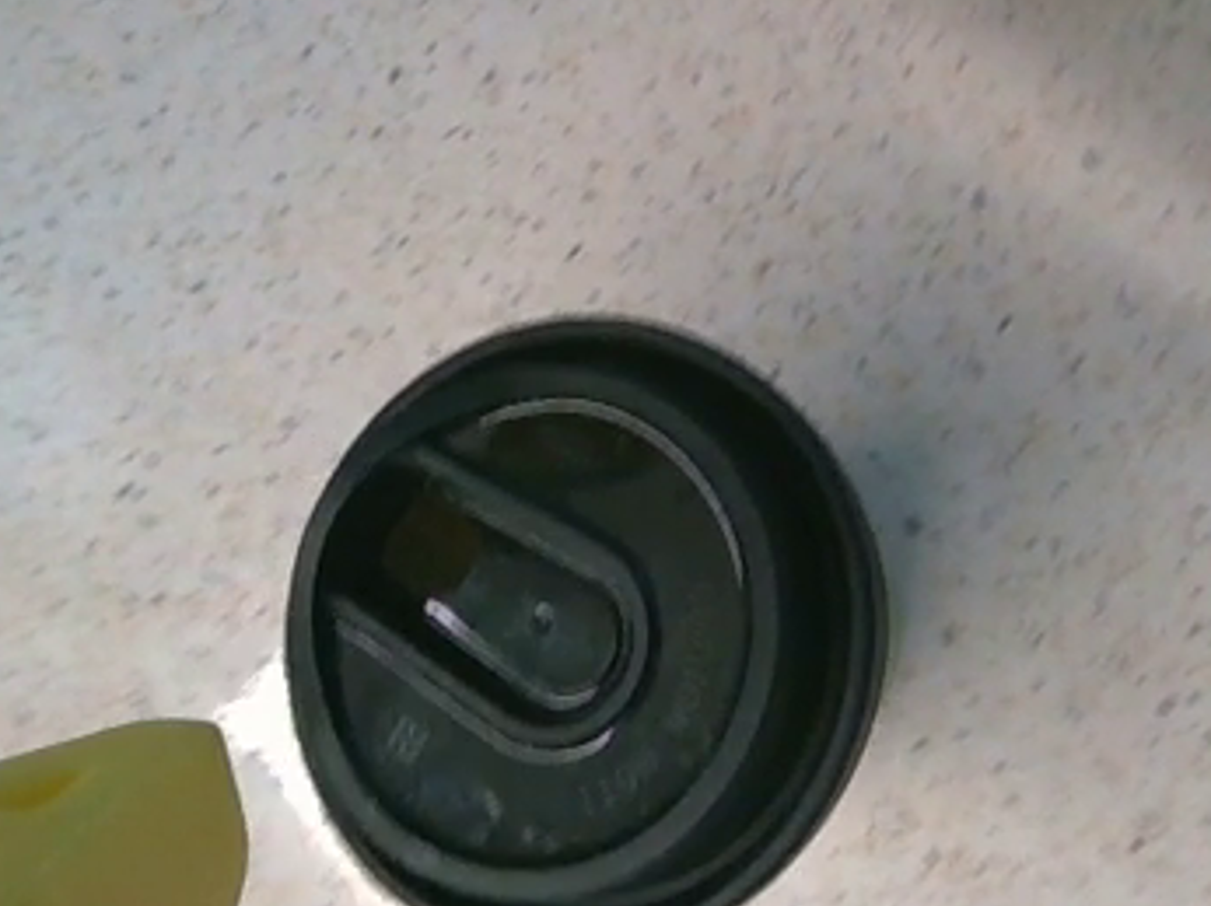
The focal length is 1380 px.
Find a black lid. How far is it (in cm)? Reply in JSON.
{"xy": [589, 613], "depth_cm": 18.3}
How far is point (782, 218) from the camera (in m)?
0.320
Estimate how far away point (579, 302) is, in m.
0.326
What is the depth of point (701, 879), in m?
0.178
